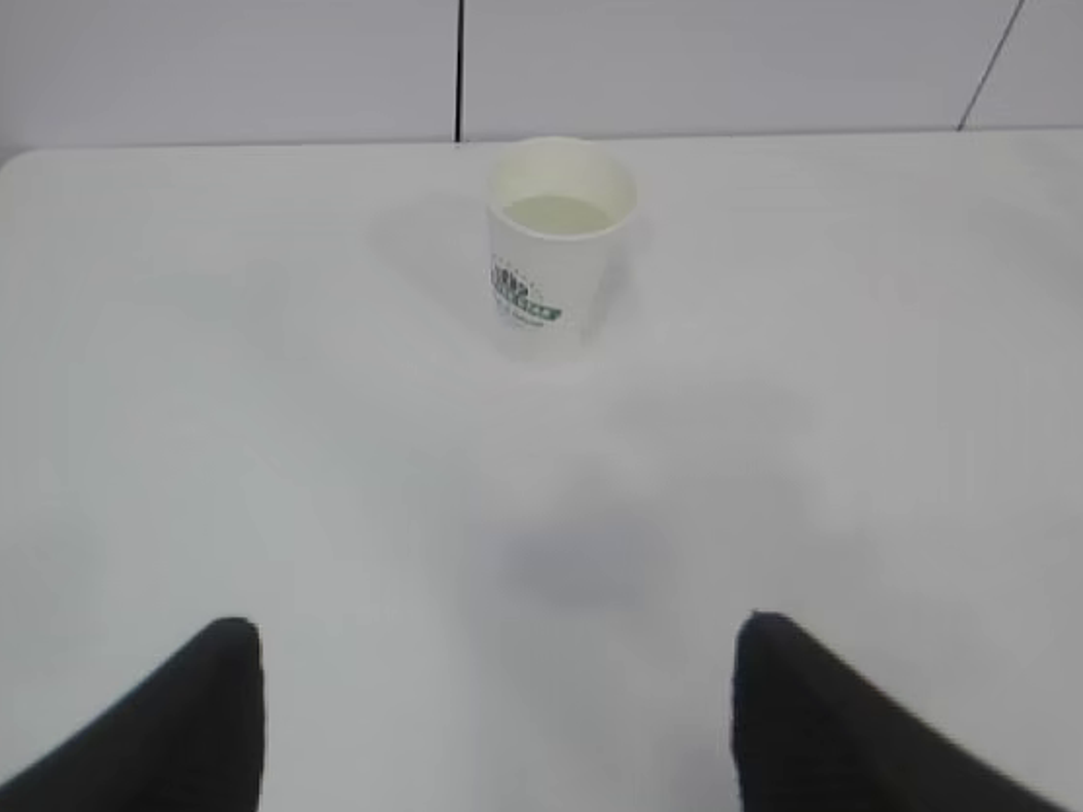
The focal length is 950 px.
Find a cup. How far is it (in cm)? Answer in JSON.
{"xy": [554, 267], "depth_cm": 45.2}
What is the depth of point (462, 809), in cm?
35.1
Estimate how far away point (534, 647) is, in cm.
39.5
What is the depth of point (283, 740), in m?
0.365
